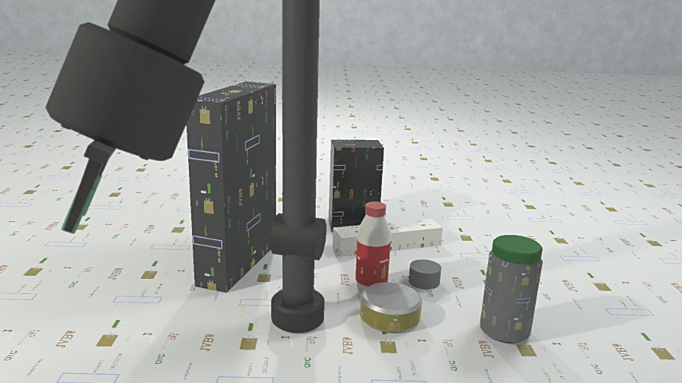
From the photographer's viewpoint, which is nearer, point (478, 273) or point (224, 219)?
point (224, 219)

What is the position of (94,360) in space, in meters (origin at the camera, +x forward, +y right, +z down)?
(0.698, -0.297, 0.204)

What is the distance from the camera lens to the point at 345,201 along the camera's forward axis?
3.526ft

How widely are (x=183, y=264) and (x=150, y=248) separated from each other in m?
0.091

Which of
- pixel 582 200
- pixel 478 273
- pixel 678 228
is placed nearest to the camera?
pixel 478 273

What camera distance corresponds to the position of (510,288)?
0.734 m

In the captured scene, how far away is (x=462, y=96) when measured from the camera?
2605mm

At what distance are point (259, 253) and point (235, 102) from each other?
276mm

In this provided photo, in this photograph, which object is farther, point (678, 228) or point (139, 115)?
point (678, 228)

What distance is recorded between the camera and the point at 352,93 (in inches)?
100.61

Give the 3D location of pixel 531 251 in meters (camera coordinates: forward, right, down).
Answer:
(0.728, 0.239, 0.075)

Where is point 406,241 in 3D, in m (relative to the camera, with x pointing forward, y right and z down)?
(1.027, 0.115, 0.088)

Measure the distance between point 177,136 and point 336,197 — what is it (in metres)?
0.761

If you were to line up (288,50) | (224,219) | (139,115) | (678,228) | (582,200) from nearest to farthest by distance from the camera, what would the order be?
(139,115)
(288,50)
(224,219)
(678,228)
(582,200)

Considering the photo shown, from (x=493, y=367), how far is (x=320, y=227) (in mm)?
276

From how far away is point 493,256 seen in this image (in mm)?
749

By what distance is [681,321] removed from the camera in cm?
83.3

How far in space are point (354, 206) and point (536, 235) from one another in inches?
14.02

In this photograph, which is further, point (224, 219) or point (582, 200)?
point (582, 200)

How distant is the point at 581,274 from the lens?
3.162ft

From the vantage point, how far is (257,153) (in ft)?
2.962

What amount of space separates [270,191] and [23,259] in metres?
0.414

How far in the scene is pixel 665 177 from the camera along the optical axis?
151.6cm
